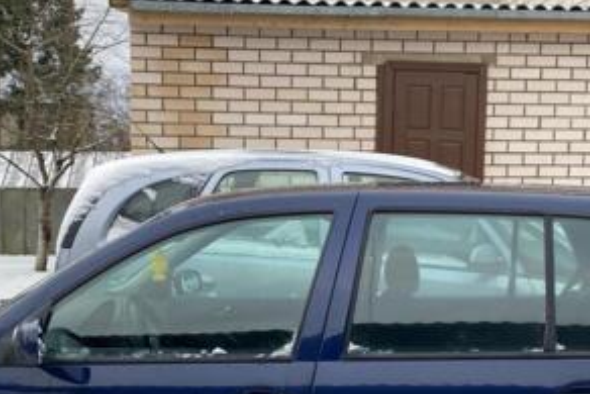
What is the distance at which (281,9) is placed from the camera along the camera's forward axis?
9972 millimetres

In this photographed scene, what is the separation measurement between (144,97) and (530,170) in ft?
12.0

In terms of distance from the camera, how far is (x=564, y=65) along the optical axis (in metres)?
10.4

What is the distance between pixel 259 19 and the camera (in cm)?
1009

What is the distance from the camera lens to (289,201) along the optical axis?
3.83m

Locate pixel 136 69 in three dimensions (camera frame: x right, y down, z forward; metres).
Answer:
(-1.41, -1.12, 10.00)

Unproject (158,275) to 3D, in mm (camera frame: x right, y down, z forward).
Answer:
(-463, 268, 3754)

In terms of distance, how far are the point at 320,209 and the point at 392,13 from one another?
21.4ft

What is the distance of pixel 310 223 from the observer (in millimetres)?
3784

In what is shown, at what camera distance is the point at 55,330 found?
12.1ft

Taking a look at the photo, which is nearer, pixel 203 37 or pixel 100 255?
pixel 100 255

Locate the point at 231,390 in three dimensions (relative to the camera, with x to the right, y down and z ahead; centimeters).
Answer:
(-20, 62, 351)

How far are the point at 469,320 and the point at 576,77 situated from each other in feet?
23.9

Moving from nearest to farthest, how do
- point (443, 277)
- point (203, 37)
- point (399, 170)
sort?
point (443, 277) < point (399, 170) < point (203, 37)

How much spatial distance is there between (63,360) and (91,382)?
0.43 feet

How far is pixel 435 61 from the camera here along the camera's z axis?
10330 mm

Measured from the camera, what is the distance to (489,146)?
10441mm

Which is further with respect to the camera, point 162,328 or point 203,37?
point 203,37

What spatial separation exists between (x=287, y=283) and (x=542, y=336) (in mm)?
852

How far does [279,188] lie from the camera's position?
13.0 feet

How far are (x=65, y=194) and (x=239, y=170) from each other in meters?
20.8

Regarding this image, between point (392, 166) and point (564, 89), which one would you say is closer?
point (392, 166)

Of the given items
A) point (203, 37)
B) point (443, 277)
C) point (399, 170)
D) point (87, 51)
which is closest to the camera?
point (443, 277)
